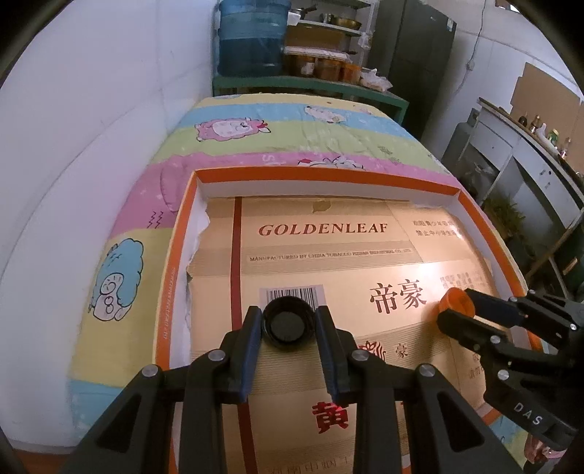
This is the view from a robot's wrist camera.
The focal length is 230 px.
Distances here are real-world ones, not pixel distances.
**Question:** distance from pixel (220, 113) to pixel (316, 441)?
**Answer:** 48.0 cm

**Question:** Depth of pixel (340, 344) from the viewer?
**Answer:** 8.6 cm

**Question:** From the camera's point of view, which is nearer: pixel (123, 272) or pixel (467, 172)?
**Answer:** Pixel (123, 272)

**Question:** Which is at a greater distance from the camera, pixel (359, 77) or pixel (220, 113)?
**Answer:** Pixel (359, 77)

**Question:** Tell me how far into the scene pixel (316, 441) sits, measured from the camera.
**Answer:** 8.9 cm

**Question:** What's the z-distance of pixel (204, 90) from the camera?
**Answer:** 50.5 cm

